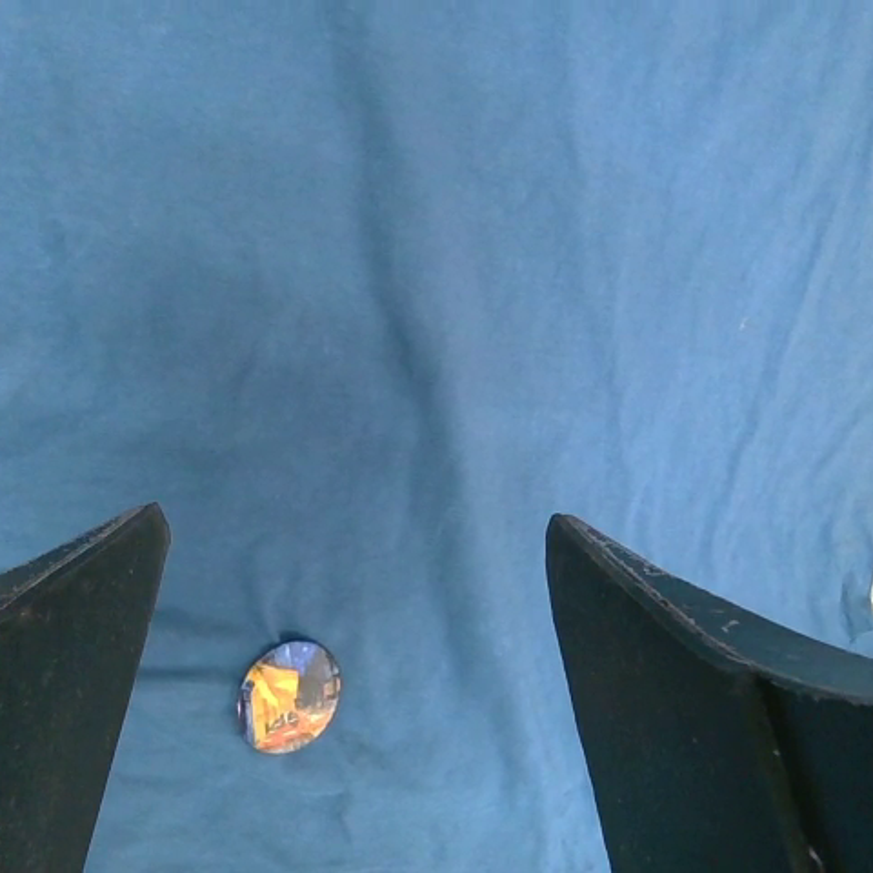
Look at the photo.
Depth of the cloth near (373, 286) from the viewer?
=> 0.249 metres
